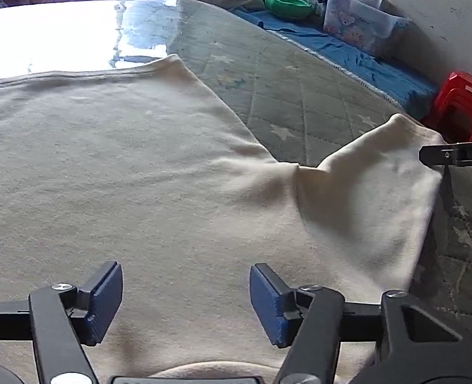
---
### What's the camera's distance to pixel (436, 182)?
It's 0.32m away.

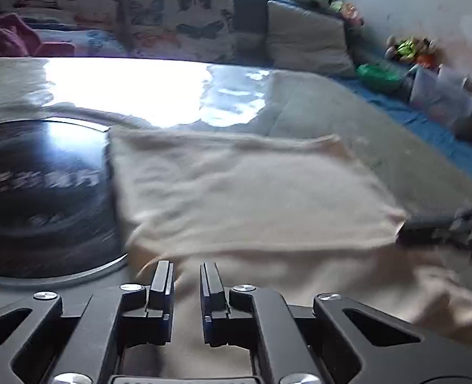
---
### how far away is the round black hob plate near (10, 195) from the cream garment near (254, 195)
About 0.21m.

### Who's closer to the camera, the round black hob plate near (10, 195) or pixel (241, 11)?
Looks like the round black hob plate near (10, 195).

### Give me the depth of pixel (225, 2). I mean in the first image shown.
2.05m, roughly.

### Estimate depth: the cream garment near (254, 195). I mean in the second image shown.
0.35m, roughly.

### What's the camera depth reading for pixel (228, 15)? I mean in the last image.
That's 1.99m.

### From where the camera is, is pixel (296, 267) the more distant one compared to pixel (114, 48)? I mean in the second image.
No

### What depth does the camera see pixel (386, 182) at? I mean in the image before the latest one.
Estimated at 0.30m.

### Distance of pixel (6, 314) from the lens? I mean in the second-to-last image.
Estimated at 0.09m.

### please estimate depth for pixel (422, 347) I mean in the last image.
Roughly 0.07m from the viewpoint.

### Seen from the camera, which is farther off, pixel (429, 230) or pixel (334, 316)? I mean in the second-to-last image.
Pixel (429, 230) is farther.

